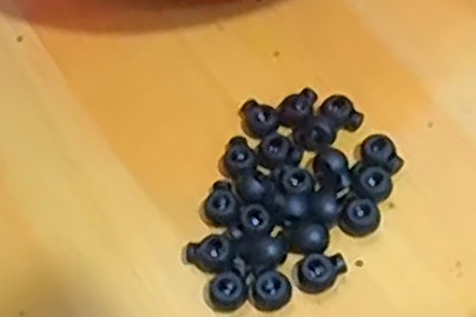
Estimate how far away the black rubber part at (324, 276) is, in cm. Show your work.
Edges: (295, 269), (346, 269)
Physical size ≈ 2.3 cm
Size in the image = 346 − 295 = 51 px
Focal length ≈ 820 px
Depth = focal length × physical size / size in the image = 820 × 2.3 / 51 = 37.0 cm
